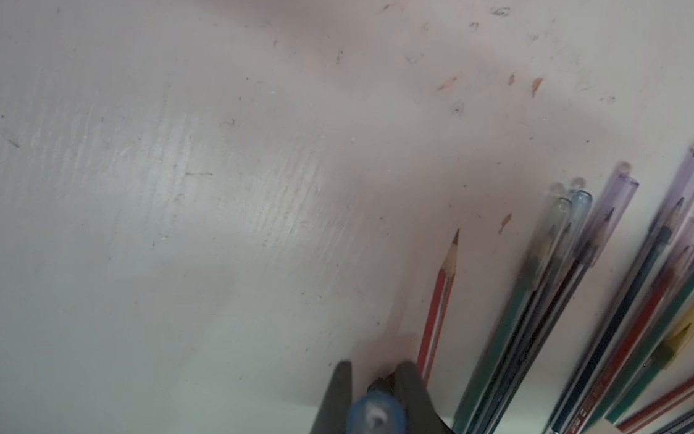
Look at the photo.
Distance to the spot at pixel (x=510, y=345) exceeds distance to the spot at pixel (x=422, y=255) by how much?
(1) 6.4 cm (2) 2.5 cm (3) 4.0 cm (4) 10.1 cm
3
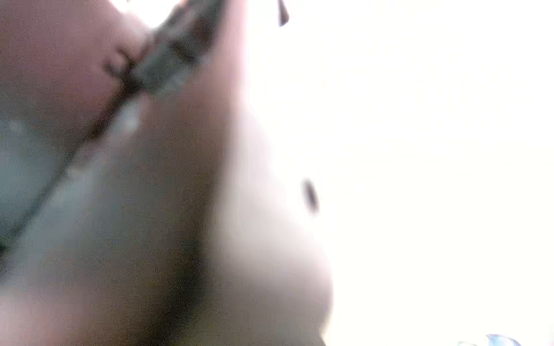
Distance to the spot at pixel (x=379, y=181) exceeds distance to the spot at pixel (x=303, y=322) by how much?
(1) 0.7 cm (2) 1.2 cm (3) 2.0 cm (4) 3.4 cm
4
